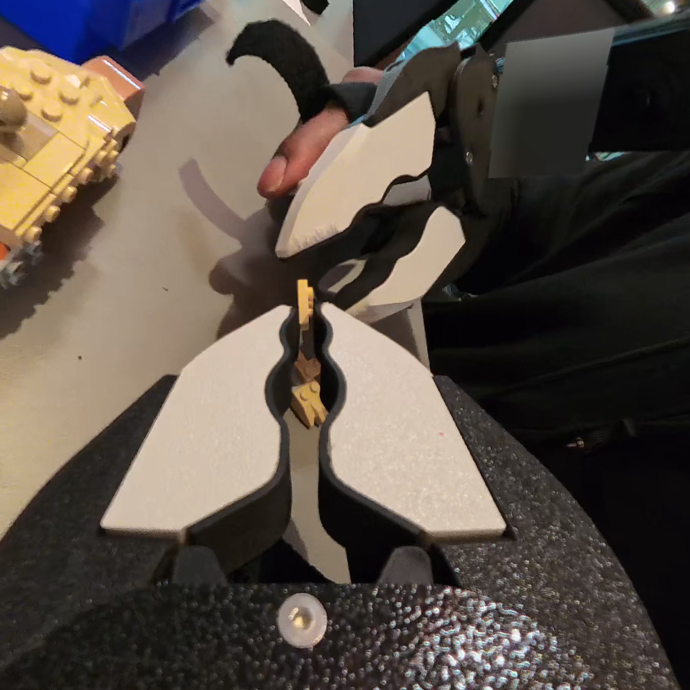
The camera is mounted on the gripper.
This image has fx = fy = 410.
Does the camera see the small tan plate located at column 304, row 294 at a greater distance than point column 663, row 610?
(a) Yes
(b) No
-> (b)
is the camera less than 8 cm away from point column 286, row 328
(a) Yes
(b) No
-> (b)
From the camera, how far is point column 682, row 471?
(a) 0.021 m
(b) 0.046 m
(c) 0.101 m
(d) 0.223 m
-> (d)
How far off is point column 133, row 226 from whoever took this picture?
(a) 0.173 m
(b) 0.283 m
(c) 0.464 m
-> (a)
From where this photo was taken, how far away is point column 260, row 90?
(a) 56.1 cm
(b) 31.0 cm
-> (b)
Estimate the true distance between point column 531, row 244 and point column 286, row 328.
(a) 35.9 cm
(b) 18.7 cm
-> (a)
